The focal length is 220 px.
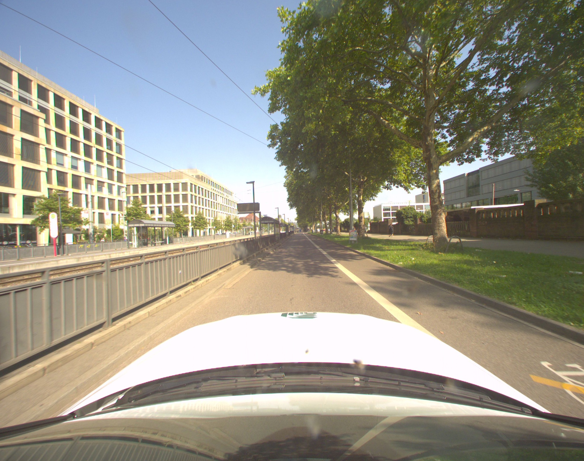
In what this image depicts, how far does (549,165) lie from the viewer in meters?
22.5

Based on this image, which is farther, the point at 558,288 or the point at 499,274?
the point at 499,274

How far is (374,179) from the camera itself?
24.8 metres

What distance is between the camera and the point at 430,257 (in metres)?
9.00

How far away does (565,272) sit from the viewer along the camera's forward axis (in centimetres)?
551

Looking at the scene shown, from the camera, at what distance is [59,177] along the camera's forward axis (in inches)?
1674

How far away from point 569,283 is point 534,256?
184 inches

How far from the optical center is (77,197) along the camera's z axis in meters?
46.1

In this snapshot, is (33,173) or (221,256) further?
(33,173)

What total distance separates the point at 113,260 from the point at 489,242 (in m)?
24.4

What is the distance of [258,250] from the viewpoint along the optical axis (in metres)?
14.4

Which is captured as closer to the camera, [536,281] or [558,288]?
[558,288]

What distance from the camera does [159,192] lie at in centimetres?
7160

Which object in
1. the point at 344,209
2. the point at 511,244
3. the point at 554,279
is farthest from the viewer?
the point at 344,209

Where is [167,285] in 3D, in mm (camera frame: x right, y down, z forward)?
(-2677, 1165, 4563)

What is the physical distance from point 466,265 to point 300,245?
50.4ft

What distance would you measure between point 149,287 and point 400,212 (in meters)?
33.9

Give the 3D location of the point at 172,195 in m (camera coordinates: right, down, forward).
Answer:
(-40.60, -10.83, 71.43)

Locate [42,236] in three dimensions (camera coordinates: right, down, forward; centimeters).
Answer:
(-3542, 100, 3055)

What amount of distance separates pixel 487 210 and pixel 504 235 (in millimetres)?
2611

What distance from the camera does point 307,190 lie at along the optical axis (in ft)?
117

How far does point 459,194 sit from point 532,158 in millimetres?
64370

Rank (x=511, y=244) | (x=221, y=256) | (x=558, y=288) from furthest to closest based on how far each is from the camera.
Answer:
(x=511, y=244) → (x=221, y=256) → (x=558, y=288)
